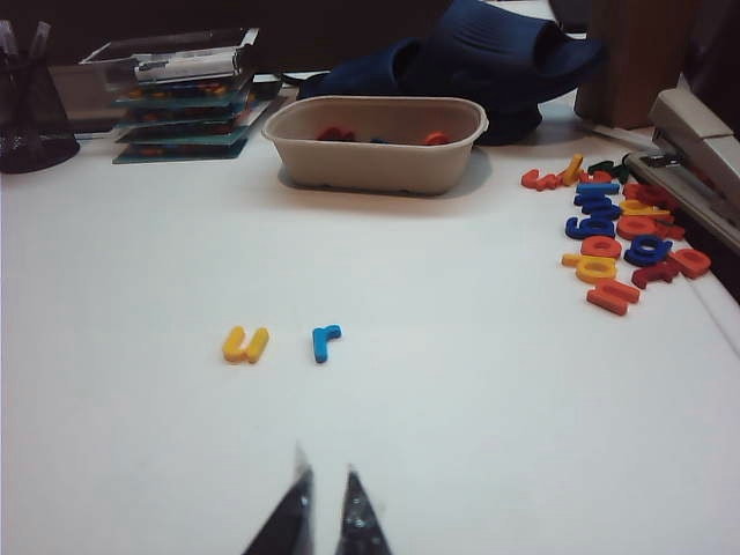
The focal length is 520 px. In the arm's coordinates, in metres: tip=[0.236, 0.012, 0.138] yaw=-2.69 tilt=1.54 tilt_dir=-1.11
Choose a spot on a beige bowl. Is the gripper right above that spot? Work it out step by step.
Beige bowl: pixel (372, 145)
Going straight down, the gripper lands: below the image
Offset right in the image ~ -0.006 m
Offset up in the image ~ 0.336 m
Image right, in the arm's axes = (cos(yaw), sin(yaw)) = (cos(-2.69), sin(-2.69)) = (-0.900, -0.436)
Image up, in the arm's axes = (-sin(yaw), cos(yaw)) = (0.436, -0.900)
Move = offset right * image right + offset up * image up = -0.006 * (-0.900, -0.436) + 0.336 * (0.436, -0.900) = (0.152, -0.300) m
Goal = tip + move = (0.236, 0.012) + (0.152, -0.300) = (0.388, -0.288) m
Distance to move = sqrt(0.152**2 + (-0.300)**2) = 0.336 m
Lined up (within 0.02 m)? 0.336 >= 0.02, so no
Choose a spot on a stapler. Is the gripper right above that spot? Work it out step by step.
Stapler: pixel (694, 145)
Going straight down, the gripper lands: below the image
Offset right in the image ~ 0.223 m
Offset up in the image ~ 0.310 m
Image right, in the arm's axes = (cos(yaw), sin(yaw)) = (cos(-2.69), sin(-2.69)) = (-0.900, -0.436)
Image up, in the arm's axes = (-sin(yaw), cos(yaw)) = (0.436, -0.900)
Move = offset right * image right + offset up * image up = 0.223 * (-0.900, -0.436) + 0.310 * (0.436, -0.900) = (-0.066, -0.376) m
Goal = tip + move = (0.236, 0.012) + (-0.066, -0.376) = (0.170, -0.364) m
Distance to move = sqrt((-0.066)**2 + (-0.376)**2) = 0.382 m
Lined up (within 0.02 m)? 0.382 >= 0.02, so no
